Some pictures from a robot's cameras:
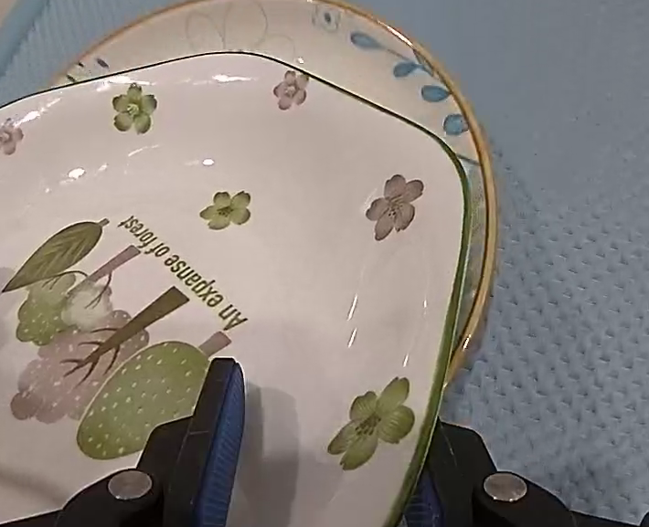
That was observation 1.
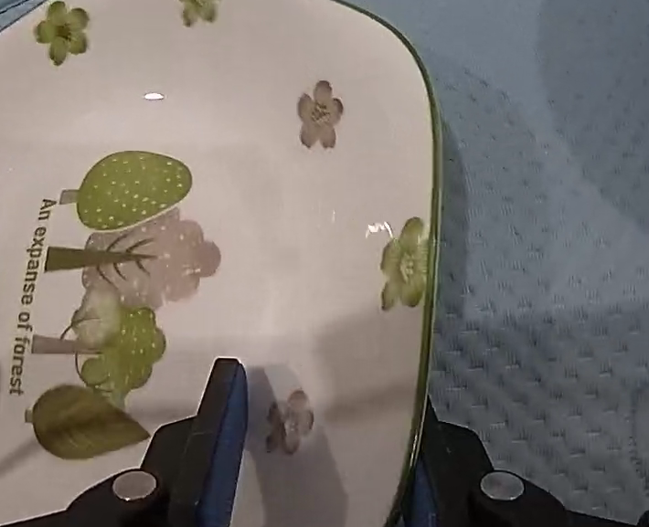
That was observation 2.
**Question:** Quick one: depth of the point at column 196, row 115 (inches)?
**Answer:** Depth: 6.3 in.

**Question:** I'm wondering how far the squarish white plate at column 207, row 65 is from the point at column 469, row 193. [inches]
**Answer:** Approximately 3.3 in.

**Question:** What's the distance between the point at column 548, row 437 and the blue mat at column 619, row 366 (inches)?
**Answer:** The distance is about 0.9 in.

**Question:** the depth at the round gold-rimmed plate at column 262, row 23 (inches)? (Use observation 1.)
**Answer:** The depth is 7.6 in.

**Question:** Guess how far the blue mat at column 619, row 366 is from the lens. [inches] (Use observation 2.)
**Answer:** That's 4.8 in.

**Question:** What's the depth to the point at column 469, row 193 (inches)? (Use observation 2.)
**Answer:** About 5.5 in.

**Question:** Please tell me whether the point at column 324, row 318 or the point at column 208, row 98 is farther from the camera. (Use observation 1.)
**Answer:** The point at column 208, row 98 is deeper.

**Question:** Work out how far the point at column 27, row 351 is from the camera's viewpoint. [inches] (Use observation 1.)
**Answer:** Maybe 5.8 in.

